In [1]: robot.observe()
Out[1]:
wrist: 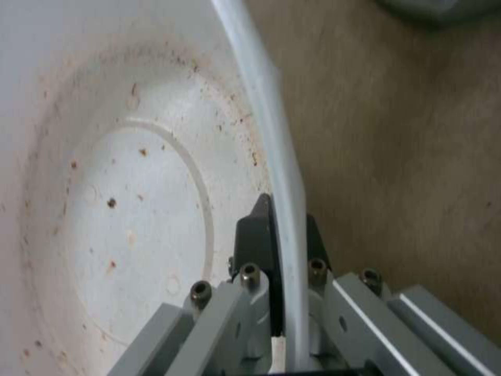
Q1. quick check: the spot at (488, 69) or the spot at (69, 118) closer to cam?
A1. the spot at (69, 118)

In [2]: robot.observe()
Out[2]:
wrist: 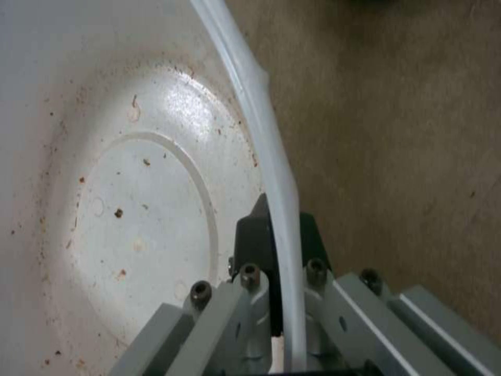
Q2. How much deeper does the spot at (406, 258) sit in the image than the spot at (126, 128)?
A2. roughly 0.442 m

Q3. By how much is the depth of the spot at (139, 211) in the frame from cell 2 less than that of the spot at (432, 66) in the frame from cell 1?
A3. 0.541 m

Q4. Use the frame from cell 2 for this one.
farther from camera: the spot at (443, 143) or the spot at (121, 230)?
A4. the spot at (443, 143)

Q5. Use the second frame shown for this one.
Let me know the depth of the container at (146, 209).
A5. roughly 0.185 m

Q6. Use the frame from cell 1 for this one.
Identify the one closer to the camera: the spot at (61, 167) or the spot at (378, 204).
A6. the spot at (61, 167)

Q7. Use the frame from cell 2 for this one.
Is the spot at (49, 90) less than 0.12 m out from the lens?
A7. no

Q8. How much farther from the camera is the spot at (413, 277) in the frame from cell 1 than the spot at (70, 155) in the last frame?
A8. 0.578 m

